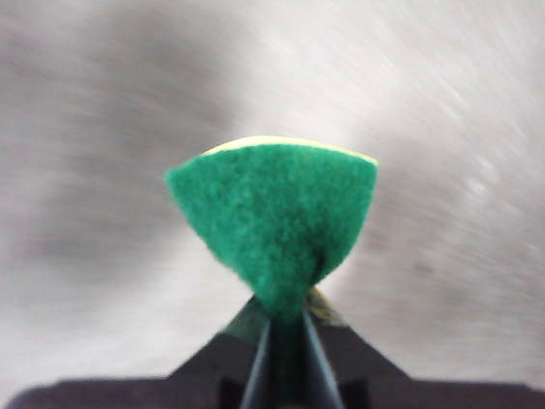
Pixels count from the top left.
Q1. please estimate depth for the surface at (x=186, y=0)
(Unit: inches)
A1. ~10.8 inches

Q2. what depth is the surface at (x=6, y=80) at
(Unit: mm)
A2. ~281 millimeters

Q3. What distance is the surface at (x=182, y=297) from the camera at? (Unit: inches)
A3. ~8.9 inches

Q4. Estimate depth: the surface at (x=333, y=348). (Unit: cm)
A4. ~9.0 centimeters

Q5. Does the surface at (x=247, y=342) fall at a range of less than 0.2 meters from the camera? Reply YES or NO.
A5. YES

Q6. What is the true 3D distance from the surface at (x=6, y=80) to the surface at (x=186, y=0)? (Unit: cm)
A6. ~12.4 centimeters

